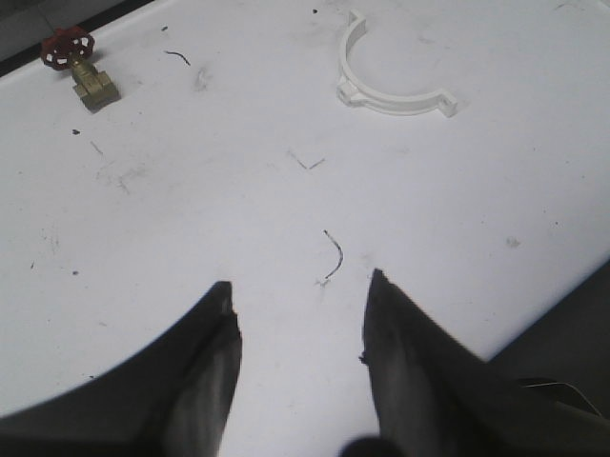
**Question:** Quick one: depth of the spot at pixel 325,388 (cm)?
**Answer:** The camera is 33.1 cm from the spot at pixel 325,388.

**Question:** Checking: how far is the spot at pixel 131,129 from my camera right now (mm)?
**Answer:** 443 mm, roughly.

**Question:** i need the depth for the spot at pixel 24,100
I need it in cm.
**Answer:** Somewhere near 46.5 cm.

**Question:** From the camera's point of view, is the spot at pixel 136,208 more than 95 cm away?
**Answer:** no

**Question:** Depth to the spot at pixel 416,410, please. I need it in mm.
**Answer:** Around 85 mm.

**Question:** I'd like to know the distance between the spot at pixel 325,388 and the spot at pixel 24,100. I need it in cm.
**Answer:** About 39.7 cm apart.

